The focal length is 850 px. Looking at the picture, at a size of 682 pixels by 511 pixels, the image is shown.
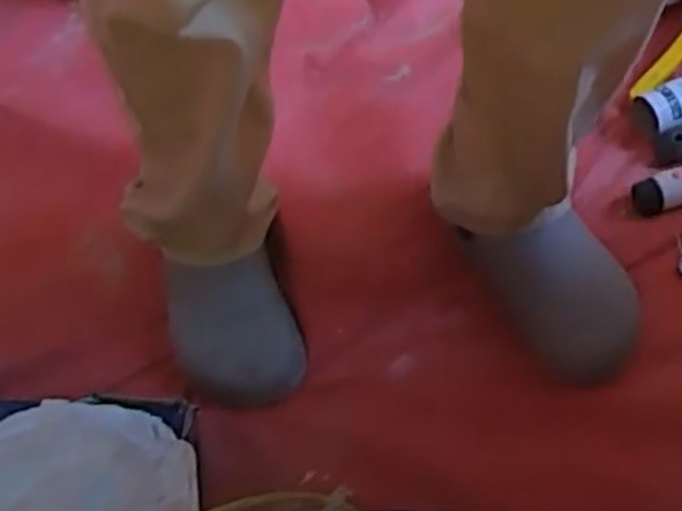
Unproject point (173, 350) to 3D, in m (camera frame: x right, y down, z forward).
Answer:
(-0.147, 0.084, 0.762)

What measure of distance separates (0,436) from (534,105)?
459mm

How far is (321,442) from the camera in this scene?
69.7cm

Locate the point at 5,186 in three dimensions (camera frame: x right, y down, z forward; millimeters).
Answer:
(-365, -76, 950)

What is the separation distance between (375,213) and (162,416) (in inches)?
11.69

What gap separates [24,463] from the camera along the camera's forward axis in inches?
24.39

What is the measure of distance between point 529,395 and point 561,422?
0.04 metres

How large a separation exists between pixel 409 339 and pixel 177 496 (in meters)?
0.25

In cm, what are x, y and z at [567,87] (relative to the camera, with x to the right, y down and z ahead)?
(15.6, -11.6, 57.3)

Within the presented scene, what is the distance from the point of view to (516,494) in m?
0.67

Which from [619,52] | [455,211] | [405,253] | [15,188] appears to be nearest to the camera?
[619,52]

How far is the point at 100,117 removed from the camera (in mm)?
1008

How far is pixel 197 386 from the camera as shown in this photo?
740 millimetres

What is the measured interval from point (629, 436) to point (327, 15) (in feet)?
1.92

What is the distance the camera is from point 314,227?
822 mm

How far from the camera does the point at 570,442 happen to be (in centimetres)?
68.6

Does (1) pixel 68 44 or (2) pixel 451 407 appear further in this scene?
(1) pixel 68 44

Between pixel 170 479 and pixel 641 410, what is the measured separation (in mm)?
382

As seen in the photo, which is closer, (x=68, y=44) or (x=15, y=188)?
(x=15, y=188)

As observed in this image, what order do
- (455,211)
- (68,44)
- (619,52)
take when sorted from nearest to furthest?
(619,52) < (455,211) < (68,44)

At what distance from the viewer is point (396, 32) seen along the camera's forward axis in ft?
3.23

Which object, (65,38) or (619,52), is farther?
(65,38)

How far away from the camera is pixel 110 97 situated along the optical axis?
1026mm
